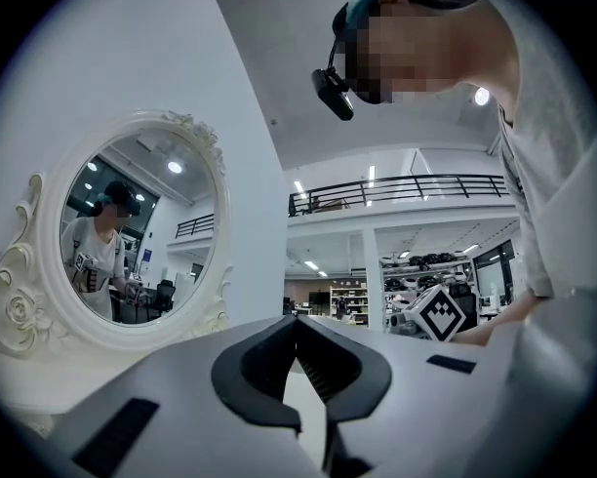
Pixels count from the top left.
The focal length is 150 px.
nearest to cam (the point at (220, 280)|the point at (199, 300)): The point at (199, 300)
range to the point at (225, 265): 48.5 centimetres
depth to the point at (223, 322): 44.2 centimetres
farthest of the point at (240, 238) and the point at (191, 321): The point at (240, 238)
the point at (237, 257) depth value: 56.4 centimetres
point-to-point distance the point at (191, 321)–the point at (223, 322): 13.9 centimetres
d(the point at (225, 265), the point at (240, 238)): 14.6 centimetres
